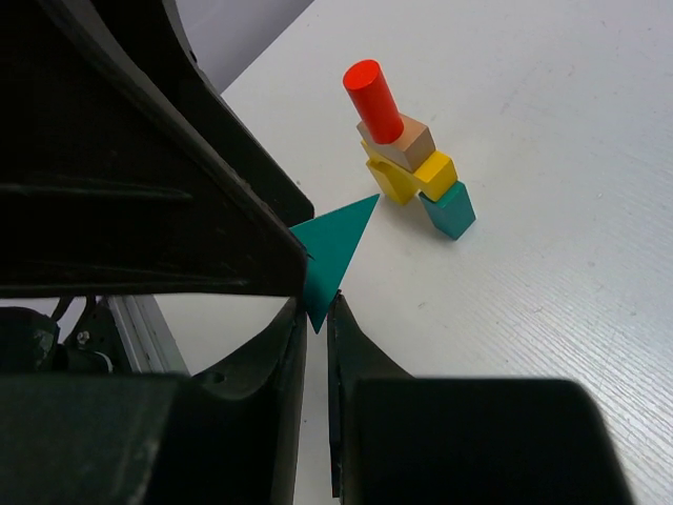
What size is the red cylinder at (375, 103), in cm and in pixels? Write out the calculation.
True size: about 5.5 cm
Edge pixels: (355, 63), (394, 140)
Size in pixels = sqrt((394 - 355)^2 + (140 - 63)^2) = 86 px
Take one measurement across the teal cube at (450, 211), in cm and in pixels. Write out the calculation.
True size: about 3.2 cm
Edge pixels: (431, 218), (471, 205)
Size in pixels = sqrt((471 - 431)^2 + (218 - 205)^2) = 42 px
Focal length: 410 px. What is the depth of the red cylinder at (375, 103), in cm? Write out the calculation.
Distance = focal length * true size / size in pixels = 410 * 5.5 / 86 = 26.2 cm
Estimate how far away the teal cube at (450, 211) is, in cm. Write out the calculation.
Distance = focal length * true size / size in pixels = 410 * 3.2 / 42 = 31.2 cm
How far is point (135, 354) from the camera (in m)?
0.441
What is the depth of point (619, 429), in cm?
23.8
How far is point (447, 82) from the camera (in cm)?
41.2
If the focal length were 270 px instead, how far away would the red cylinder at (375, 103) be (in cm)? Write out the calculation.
Distance = focal length * true size / size in pixels = 270 * 5.5 / 86 = 17.3 cm
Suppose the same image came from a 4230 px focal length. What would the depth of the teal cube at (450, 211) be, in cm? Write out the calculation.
Distance = focal length * true size / size in pixels = 4230 * 3.2 / 42 = 322.3 cm
